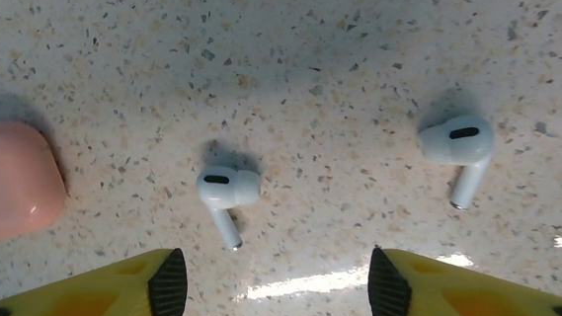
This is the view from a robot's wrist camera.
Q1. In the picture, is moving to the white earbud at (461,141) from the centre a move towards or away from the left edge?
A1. away from

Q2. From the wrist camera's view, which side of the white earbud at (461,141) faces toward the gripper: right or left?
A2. left

